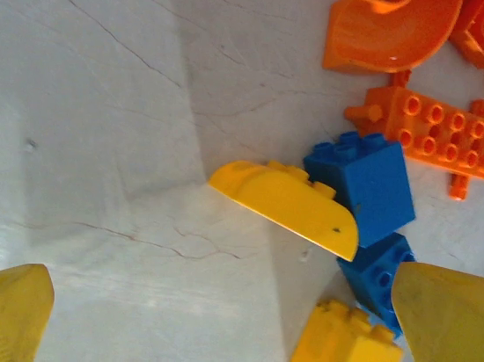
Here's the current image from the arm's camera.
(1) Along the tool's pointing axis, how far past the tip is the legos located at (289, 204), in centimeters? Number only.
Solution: 4.3
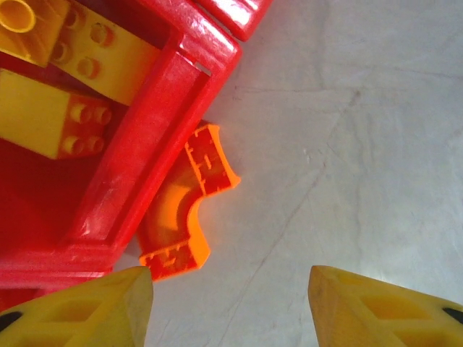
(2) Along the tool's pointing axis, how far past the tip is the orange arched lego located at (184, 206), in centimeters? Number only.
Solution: 5.4
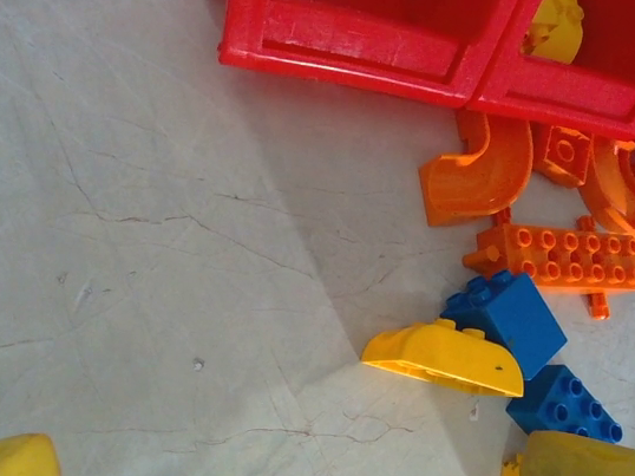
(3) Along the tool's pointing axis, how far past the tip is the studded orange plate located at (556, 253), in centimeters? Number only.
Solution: 15.2
